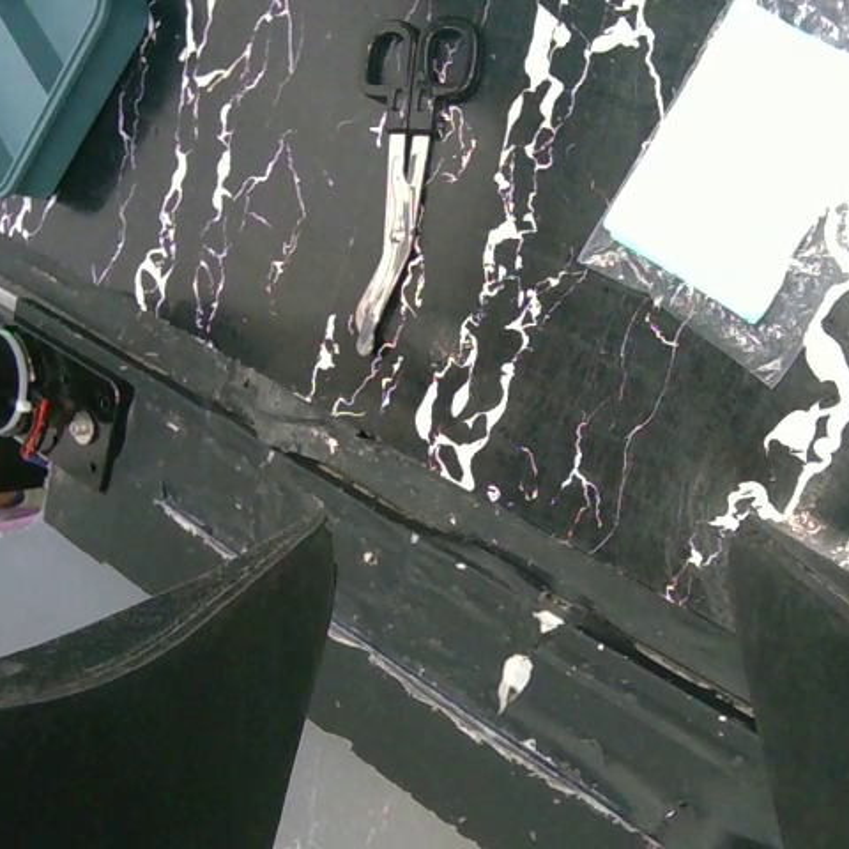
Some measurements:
Depth estimate for the scissors @ (414, 89), please. Answer in centimeters. Roughly is fine. Spell it out.
Thirty-three centimetres
How far do the fingertips need to slide left or right to match up with the scissors @ (414, 89)? Answer in centimeters. Roughly is fine. Spell it out.
Left: five centimetres
